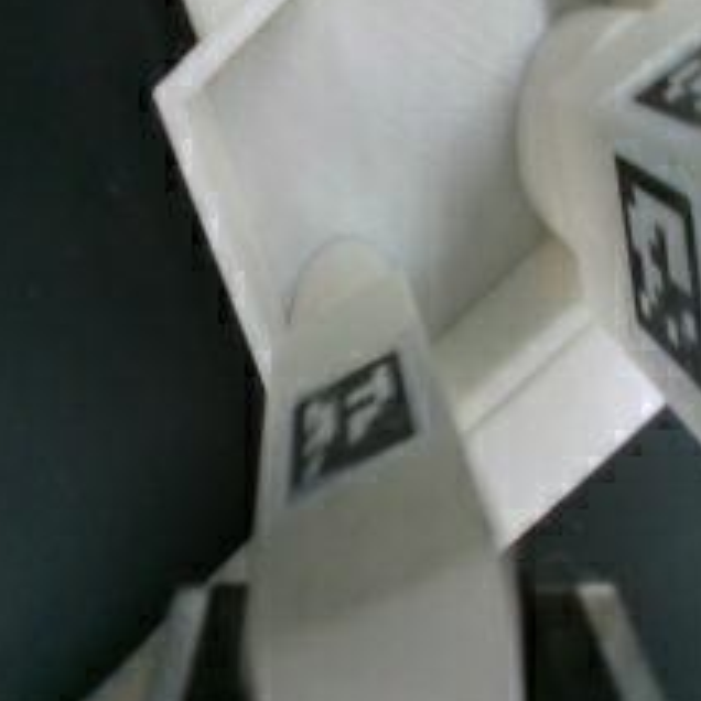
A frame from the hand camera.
**Question:** ok so the flat white plastic slab at pixel (295, 147) and the white tagged cube-like block at pixel (653, 229), which one is further away from the camera in this shot
**Answer:** The flat white plastic slab.

**Question:** Could you check if the spot at (577, 47) is closer to the camera than 70 millimetres?
**Answer:** No.

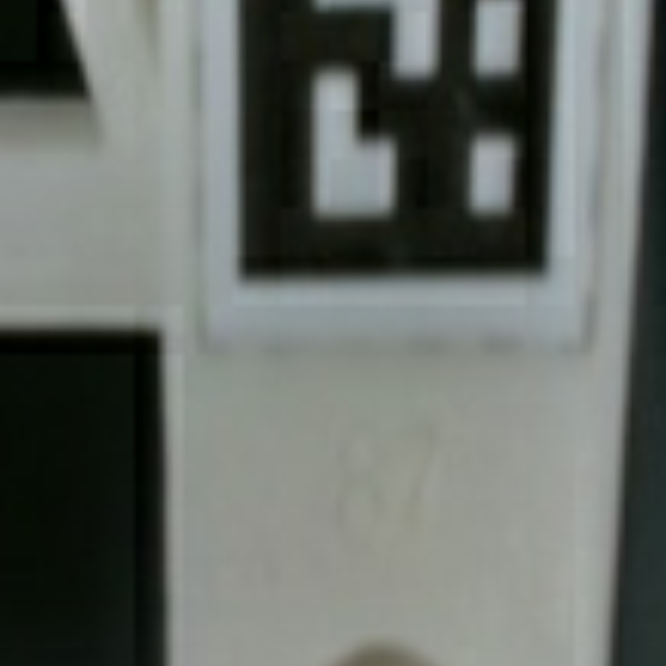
**Question:** ok so the spot at (21, 485) and the white bar at pixel (381, 357), which one is further away from the camera in this shot
**Answer:** The spot at (21, 485).

**Question:** Could you check if the spot at (394, 516) is closer to the camera than 100 millimetres?
**Answer:** Yes.

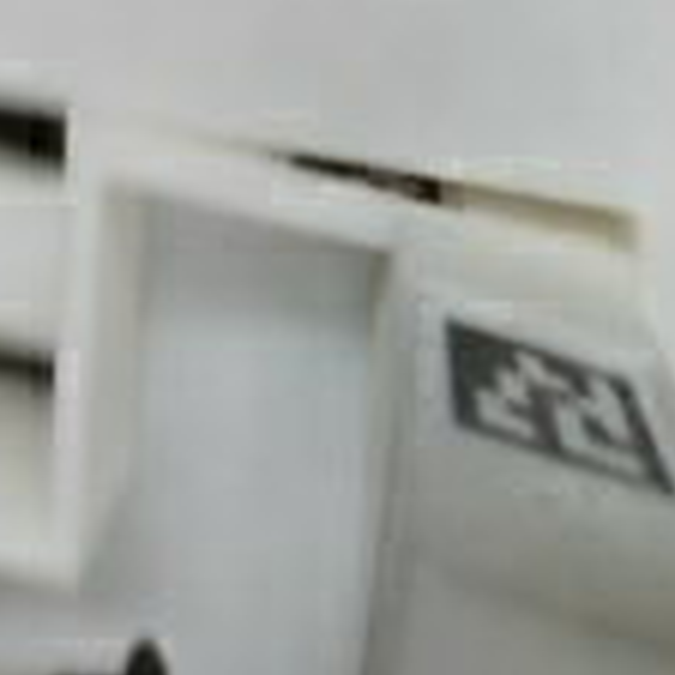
**Question:** ok so the tag at pixel (557, 406) and the spot at (370, 316), which one is further away from the camera in this shot
**Answer:** The spot at (370, 316).

**Question:** Could you check if the spot at (659, 75) is closer to the camera than 80 millimetres?
**Answer:** No.

